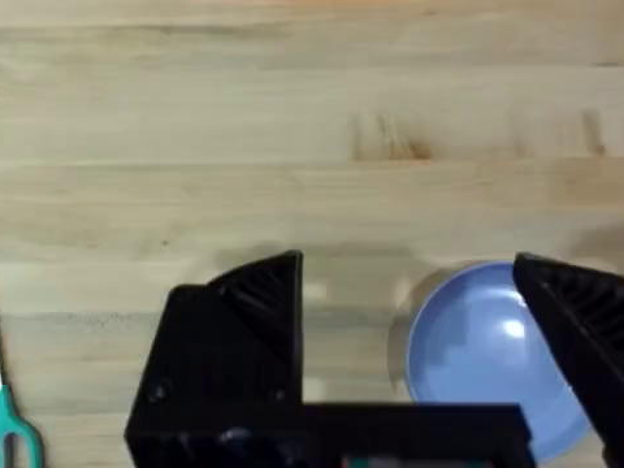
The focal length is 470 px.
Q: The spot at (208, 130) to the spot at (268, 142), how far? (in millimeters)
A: Just about 57 mm.
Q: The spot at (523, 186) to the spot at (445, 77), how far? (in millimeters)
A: Just about 126 mm.
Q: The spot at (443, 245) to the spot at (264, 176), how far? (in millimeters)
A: Just about 178 mm.
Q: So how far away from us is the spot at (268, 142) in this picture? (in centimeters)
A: Close to 44.4 cm.
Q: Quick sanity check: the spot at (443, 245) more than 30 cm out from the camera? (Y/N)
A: Y
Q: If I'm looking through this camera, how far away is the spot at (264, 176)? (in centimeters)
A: The camera is 44.0 cm from the spot at (264, 176).
